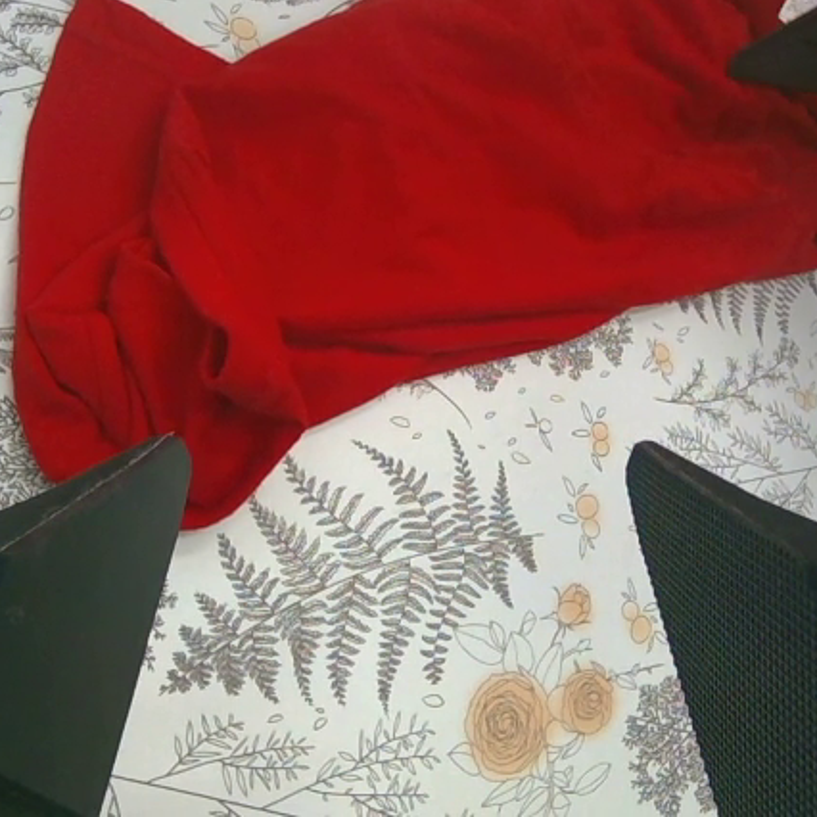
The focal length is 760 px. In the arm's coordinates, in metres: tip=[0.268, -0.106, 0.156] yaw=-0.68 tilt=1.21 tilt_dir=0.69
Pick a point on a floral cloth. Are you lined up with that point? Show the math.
Floral cloth: pixel (420, 630)
Where the gripper would land if it went straight down: (236, 504)
Offset right in the picture ≈ 0.081 m
Offset up in the picture ≈ -0.043 m
Picture right, in the arm's axes = (cos(yaw), sin(yaw)) = (cos(-0.68), sin(-0.68)) = (0.778, -0.629)
Picture up, in the arm's axes = (-sin(yaw), cos(yaw)) = (0.629, 0.778)
Move = offset right * picture right + offset up * picture up = 0.081 * (0.778, -0.629) + (-0.043) * (0.629, 0.778) = (0.036, -0.084) m
Target = tip + move = (0.268, -0.106) + (0.036, -0.084) = (0.304, -0.190) m
Length of the move = sqrt(0.036^2 + (-0.084)^2) = 0.091 m
Lined up (within 0.02 m)? 0.091 >= 0.02, so no
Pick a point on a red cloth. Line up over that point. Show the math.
Red cloth: pixel (497, 156)
Where the gripper would land if it went straight down: (236, 504)
Offset right in the picture ≈ 0.106 m
Offset up in the picture ≈ 0.160 m
Picture right, in the arm's axes = (cos(yaw), sin(yaw)) = (cos(-0.68), sin(-0.68)) = (0.778, -0.629)
Picture up, in the arm's axes = (-sin(yaw), cos(yaw)) = (0.629, 0.778)
Move = offset right * picture right + offset up * picture up = 0.106 * (0.778, -0.629) + 0.160 * (0.629, 0.778) = (0.183, 0.058) m
Target = tip + move = (0.268, -0.106) + (0.183, 0.058) = (0.451, -0.048) m
Length of the move = sqrt(0.183^2 + 0.058^2) = 0.192 m
Already lined up (within 0.02 m)? 0.192 >= 0.02, so no
